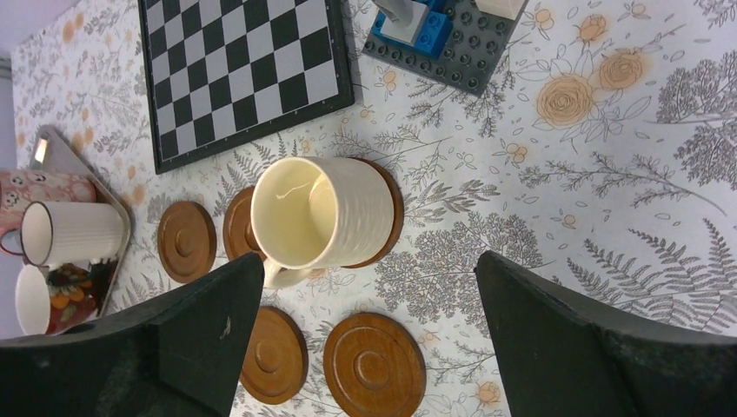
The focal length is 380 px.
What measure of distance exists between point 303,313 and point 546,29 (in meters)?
0.354

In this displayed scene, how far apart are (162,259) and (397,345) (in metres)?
0.359

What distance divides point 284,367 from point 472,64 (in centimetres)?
36.3

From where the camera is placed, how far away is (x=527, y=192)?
30.4 centimetres

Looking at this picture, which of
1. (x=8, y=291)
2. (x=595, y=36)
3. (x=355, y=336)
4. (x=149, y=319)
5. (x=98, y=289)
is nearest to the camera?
(x=149, y=319)

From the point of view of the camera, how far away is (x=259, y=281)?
0.473 ft

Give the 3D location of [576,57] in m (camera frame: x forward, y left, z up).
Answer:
(0.287, -0.157, 0.119)

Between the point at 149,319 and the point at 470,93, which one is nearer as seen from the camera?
the point at 149,319

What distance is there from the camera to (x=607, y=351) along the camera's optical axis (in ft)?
0.220

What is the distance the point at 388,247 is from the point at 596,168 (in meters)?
0.182

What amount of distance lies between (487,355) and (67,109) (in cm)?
78.9

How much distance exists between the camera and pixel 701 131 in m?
0.251

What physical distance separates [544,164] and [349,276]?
209 mm

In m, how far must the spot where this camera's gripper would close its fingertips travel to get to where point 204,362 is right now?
0.070

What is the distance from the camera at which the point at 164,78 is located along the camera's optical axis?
1.628 ft

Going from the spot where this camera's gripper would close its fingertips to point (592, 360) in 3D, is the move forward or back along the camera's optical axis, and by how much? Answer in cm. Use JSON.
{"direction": "back", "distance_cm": 7.8}

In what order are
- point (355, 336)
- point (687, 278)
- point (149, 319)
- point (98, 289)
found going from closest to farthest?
1. point (149, 319)
2. point (687, 278)
3. point (355, 336)
4. point (98, 289)

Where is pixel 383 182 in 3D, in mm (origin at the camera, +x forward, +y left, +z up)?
(341, -10, 28)

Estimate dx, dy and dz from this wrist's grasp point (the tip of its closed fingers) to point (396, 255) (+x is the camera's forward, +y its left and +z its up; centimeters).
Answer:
(21.0, -2.4, -2.3)

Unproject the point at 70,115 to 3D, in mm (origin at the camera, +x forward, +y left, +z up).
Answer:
(657, 533, 171)

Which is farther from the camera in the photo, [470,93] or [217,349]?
[470,93]

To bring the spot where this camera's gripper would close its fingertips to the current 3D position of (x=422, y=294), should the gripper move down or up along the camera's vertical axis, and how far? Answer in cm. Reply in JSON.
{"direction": "down", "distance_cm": 5.8}

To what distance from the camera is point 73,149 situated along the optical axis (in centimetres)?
65.4

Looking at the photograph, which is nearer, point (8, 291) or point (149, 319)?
point (149, 319)

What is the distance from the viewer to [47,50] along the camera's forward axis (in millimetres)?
697

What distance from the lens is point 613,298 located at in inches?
10.86

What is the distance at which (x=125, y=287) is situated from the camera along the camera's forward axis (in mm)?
577
